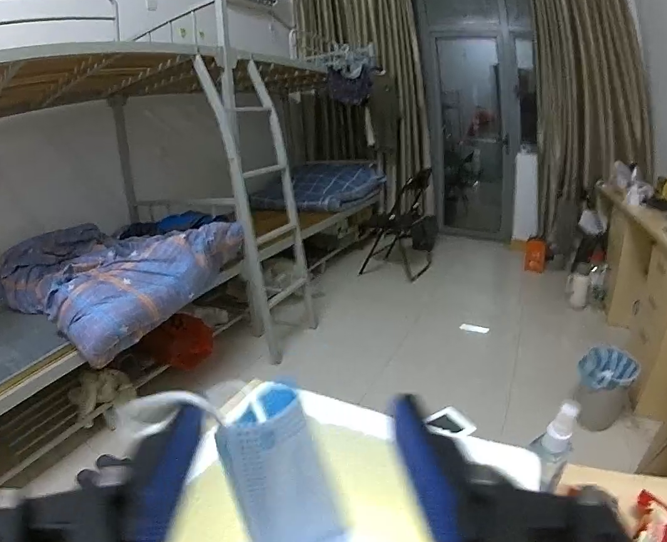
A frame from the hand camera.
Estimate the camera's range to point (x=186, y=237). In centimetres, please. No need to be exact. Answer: The depth is 139 cm.
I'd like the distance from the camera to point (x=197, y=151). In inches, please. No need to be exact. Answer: Close to 106 in.
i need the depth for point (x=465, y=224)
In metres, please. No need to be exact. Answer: Depth: 3.55 m.
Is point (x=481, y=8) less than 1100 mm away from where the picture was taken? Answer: no
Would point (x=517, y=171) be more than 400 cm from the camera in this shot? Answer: no
